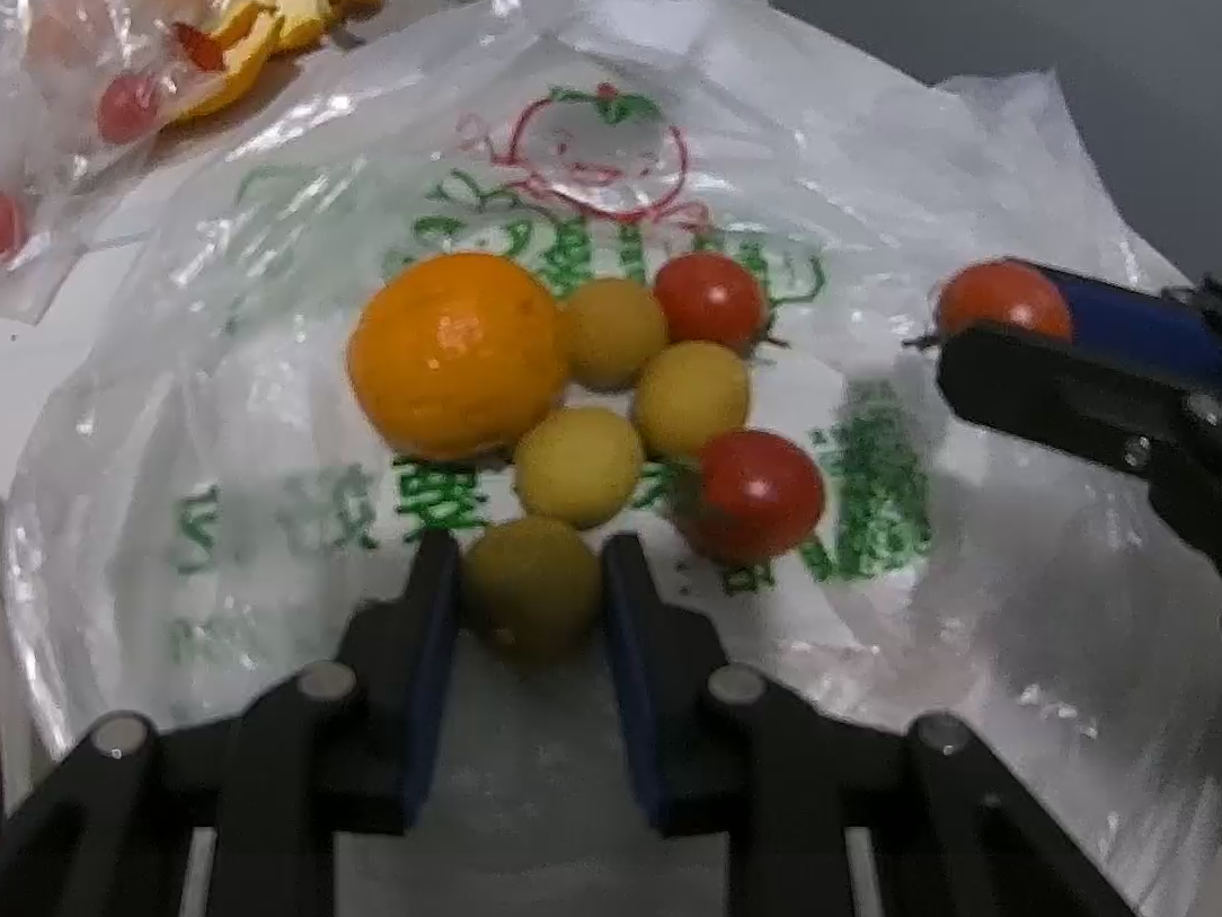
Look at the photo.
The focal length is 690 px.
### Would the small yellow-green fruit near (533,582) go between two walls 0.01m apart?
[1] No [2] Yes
1

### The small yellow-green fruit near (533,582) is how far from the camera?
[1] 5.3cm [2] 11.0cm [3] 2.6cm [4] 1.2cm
2

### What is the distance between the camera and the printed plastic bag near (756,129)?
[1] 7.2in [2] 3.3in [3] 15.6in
1

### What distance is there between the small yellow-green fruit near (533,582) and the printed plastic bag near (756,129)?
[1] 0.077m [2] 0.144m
2

